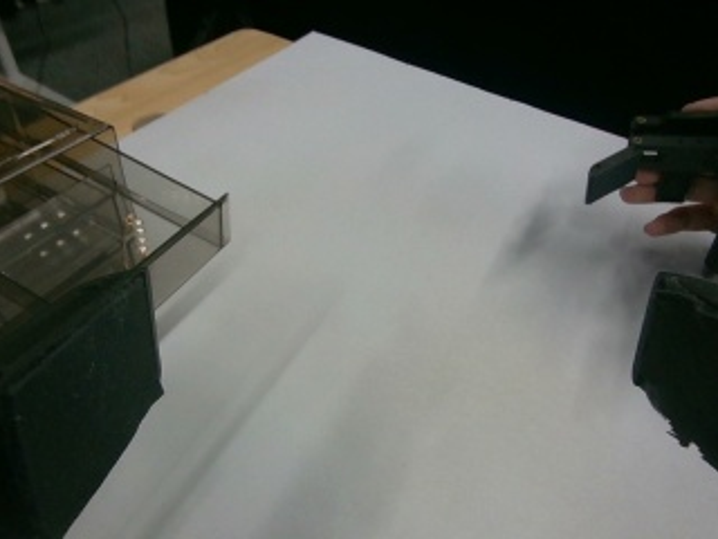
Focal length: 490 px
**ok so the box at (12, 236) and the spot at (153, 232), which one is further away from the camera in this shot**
The spot at (153, 232)

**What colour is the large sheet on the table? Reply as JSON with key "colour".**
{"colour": "white"}

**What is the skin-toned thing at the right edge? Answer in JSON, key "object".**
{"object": "hand"}

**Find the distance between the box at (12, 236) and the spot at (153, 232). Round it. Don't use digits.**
Six centimetres

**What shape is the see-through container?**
It is boxy, with flat sides and straight edges.

